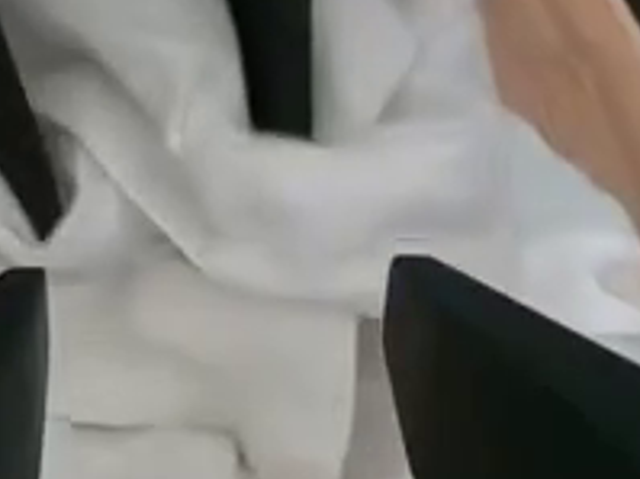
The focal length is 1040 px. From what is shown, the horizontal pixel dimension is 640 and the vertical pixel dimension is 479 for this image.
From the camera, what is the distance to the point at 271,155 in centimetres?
23.8

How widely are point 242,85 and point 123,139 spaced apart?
32 mm

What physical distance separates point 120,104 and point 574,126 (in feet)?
0.740

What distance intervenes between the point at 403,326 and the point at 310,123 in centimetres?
15.0

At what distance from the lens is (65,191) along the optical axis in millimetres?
227

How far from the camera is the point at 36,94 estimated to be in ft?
0.731

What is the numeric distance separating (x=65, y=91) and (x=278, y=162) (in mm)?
51

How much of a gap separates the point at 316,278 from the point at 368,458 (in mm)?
65

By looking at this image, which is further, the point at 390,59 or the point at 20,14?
the point at 390,59

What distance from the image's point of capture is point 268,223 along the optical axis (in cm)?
24.0

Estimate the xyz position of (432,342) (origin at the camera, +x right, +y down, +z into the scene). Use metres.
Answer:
(0.010, 0.009, 0.098)

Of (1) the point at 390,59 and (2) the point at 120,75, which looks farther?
(1) the point at 390,59

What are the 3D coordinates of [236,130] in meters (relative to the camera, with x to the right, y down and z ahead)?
(-0.020, -0.025, 0.237)

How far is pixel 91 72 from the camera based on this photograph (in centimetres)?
22.6

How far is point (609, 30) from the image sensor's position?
0.427 meters

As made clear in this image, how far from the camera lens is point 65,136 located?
0.225m

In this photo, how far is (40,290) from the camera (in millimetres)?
99

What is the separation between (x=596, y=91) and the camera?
0.414 metres

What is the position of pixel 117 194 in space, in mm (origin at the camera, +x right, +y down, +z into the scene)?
(-46, -10, 230)
